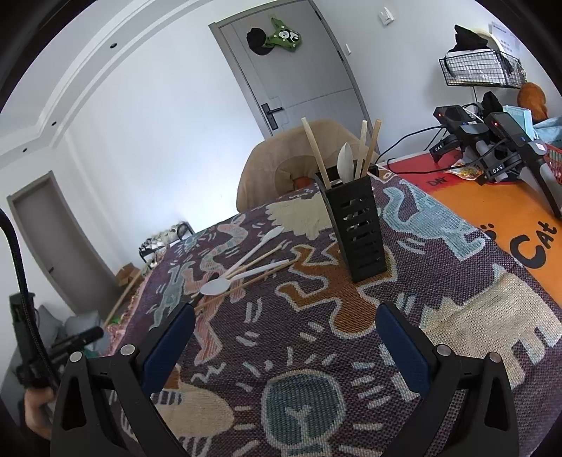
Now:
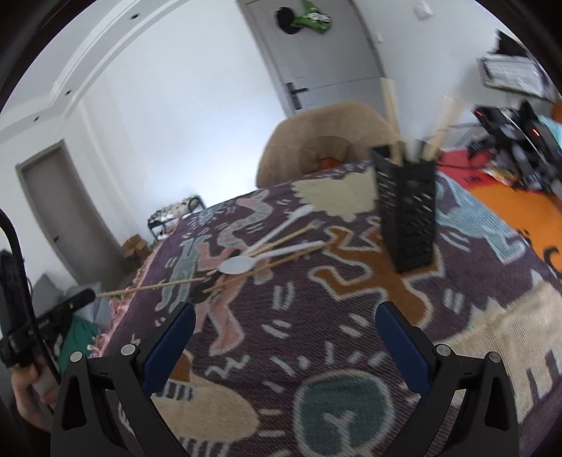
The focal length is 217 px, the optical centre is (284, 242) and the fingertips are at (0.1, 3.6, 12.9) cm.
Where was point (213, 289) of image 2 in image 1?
[196, 309]
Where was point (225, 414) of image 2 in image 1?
[207, 413]
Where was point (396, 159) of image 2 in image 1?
[327, 183]
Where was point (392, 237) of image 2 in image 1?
[343, 251]
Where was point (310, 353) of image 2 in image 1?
[274, 357]
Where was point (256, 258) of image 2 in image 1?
[232, 279]
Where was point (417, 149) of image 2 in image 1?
[352, 169]
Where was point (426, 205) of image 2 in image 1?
[367, 220]
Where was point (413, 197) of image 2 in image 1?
[355, 213]
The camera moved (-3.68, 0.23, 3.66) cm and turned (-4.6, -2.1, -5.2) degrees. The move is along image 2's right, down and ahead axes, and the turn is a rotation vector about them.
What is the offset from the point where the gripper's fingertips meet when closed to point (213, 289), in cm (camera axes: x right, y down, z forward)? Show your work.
In image 1: (196, 309)
Lens distortion: too large to triangulate
Estimated depth ≈ 29.8 cm
Right of the camera ≈ -10.4 cm
Down from the camera ≈ 6.9 cm
Offset = (right, down, depth) - fingertips = (-10.4, 6.9, 29.8) - (0.1, 3.6, 12.9) = (-10.5, 3.3, 16.9) cm
Is that point where the fingertips would close? no
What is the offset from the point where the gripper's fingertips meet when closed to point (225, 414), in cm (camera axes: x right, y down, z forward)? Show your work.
In image 1: (207, 413)
Lens distortion: too large to triangulate
Estimated depth ≈ 14.6 cm
Right of the camera ≈ -5.4 cm
Down from the camera ≈ 15.7 cm
Offset = (right, down, depth) - fingertips = (-5.4, 15.7, 14.6) - (0.1, 3.6, 12.9) = (-5.5, 12.1, 1.7) cm
Is that point where the fingertips would close? no
